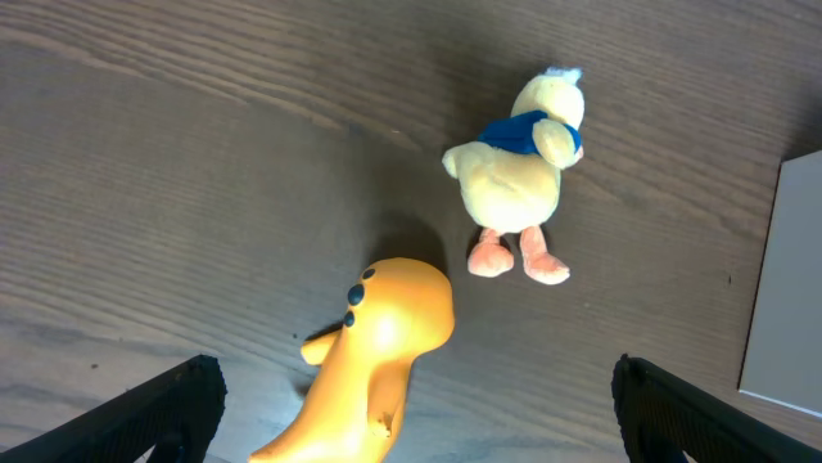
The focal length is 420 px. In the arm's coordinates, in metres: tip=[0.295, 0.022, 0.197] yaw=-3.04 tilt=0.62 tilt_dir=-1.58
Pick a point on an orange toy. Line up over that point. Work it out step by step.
Orange toy: pixel (398, 322)
Spot straight below the gripper: (393, 331)
Offset right in the picture ≈ 0.003 m
Offset up in the picture ≈ 0.005 m
Picture right, in the arm's axes = (cos(yaw), sin(yaw)) = (cos(-3.04), sin(-3.04)) = (-0.995, -0.101)
Picture up, in the arm's axes = (-sin(yaw), cos(yaw)) = (0.101, -0.995)
Move = offset right · picture right + offset up · picture up = 0.003 · (-0.995, -0.101) + 0.005 · (0.101, -0.995) = (-0.002, -0.005) m
Target = tip + move = (0.295, 0.022) + (-0.002, -0.005) = (0.293, 0.017) m
Length of the move = √((-0.002)² + (-0.005)²) = 0.005 m
Already lined up (within 0.02 m)? 0.005 < 0.02, so yes
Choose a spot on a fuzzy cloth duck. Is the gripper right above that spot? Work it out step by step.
Fuzzy cloth duck: pixel (506, 166)
Spot straight below the gripper: (393, 331)
Offset right in the picture ≈ 0.068 m
Offset up in the picture ≈ 0.098 m
Picture right, in the arm's axes = (cos(yaw), sin(yaw)) = (cos(-3.04), sin(-3.04)) = (-0.995, -0.101)
Picture up, in the arm's axes = (-sin(yaw), cos(yaw)) = (0.101, -0.995)
Move = offset right · picture right + offset up · picture up = 0.068 · (-0.995, -0.101) + 0.098 · (0.101, -0.995) = (-0.058, -0.104) m
Target = tip + move = (0.295, 0.022) + (-0.058, -0.104) = (0.237, -0.082) m
Length of the move = √((-0.058)² + (-0.104)²) = 0.119 m
Lined up (within 0.02 m)? 0.119 ≥ 0.02, so no
